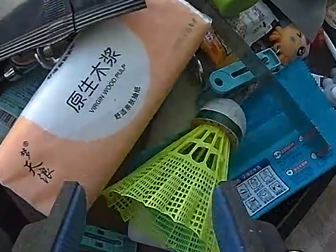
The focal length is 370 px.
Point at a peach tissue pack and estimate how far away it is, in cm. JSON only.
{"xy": [96, 102], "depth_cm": 13.5}
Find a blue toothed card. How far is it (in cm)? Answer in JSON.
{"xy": [294, 132], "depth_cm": 19.1}
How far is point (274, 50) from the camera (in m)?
0.209
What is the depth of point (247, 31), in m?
0.208
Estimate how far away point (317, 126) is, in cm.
18.9
